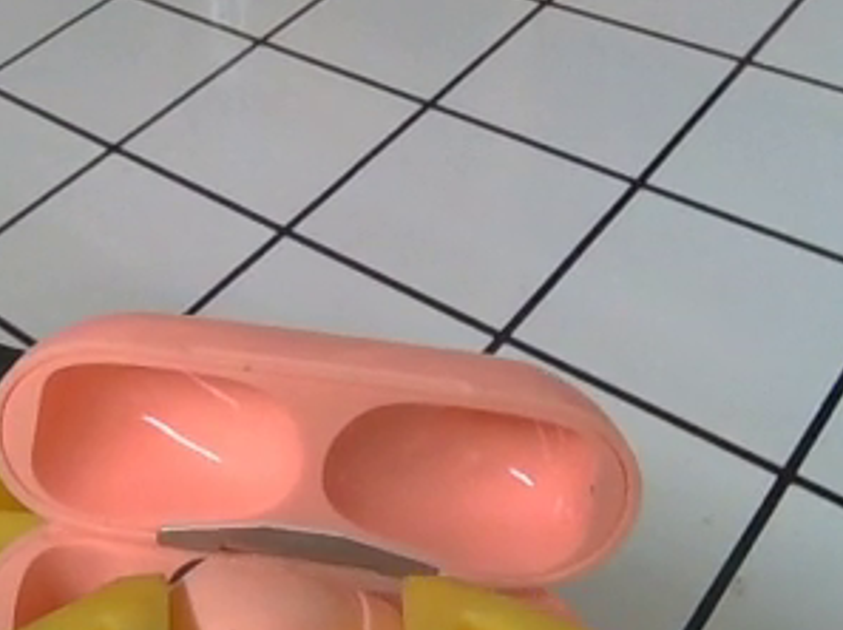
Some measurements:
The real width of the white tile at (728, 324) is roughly 9.3 cm.
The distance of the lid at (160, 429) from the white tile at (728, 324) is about 32.4 cm.
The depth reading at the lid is 10.7 cm.
